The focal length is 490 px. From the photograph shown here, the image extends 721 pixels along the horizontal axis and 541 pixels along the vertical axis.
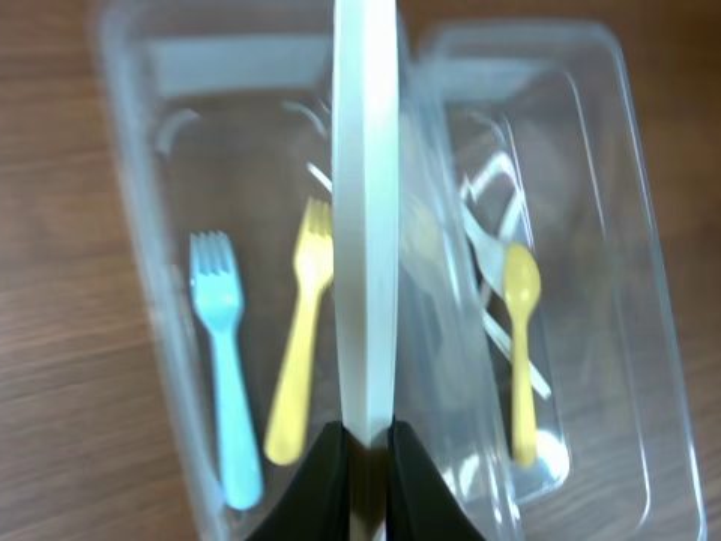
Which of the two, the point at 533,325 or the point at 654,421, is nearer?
the point at 533,325

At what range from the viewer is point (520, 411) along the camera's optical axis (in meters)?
0.348

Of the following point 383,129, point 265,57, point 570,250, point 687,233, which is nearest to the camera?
point 383,129

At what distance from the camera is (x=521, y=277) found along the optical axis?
13.23 inches

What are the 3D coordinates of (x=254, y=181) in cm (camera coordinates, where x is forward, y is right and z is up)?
(30.1, -6.5, 5.5)

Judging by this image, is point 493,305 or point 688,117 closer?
point 493,305

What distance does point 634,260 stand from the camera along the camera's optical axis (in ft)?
1.325

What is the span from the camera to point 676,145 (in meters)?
0.428

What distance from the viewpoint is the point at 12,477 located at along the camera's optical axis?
0.253 m

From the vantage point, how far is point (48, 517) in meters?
0.257

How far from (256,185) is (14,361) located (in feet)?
0.524

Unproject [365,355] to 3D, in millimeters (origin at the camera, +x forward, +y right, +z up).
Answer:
(91, 1, -16)

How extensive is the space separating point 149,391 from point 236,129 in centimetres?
16.1

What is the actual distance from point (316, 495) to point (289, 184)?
0.260 m

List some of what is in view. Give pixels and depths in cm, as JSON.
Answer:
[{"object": "white utensil handle", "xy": [368, 226], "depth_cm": 8.4}, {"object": "blue fork", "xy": [224, 374], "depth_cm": 27.9}]

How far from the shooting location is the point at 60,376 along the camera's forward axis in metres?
0.262

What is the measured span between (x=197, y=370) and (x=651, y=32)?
468 millimetres

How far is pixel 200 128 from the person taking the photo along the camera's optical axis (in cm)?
29.2
